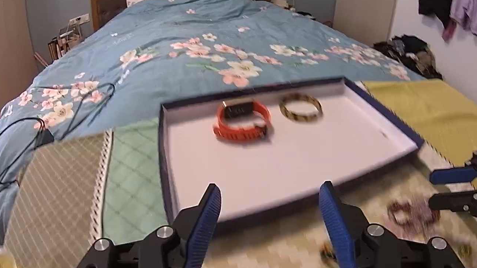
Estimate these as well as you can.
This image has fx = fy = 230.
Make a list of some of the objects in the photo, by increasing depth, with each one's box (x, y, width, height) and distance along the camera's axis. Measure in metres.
white tray: [159, 79, 264, 143], 0.291 m
red wristband: [213, 100, 57, 42], 0.295 m
brown beaded bracelet: [279, 94, 44, 28], 0.309 m

